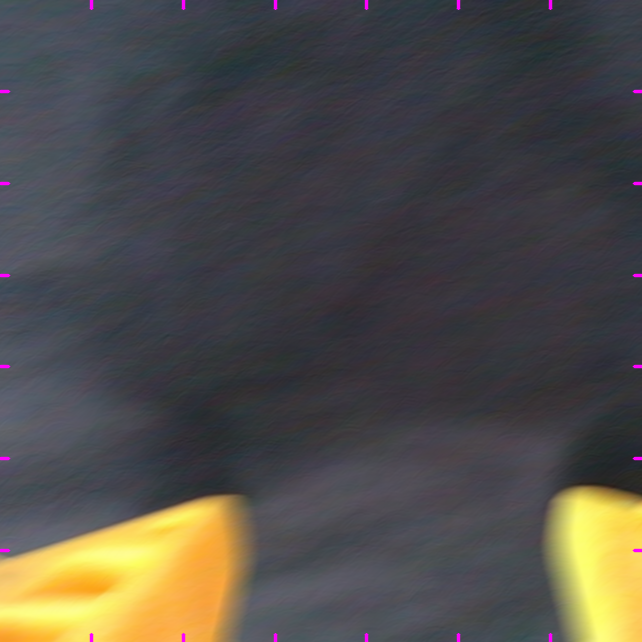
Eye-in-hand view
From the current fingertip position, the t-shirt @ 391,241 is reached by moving 0 cm to the left, 5 cm up and 1 cm forward.
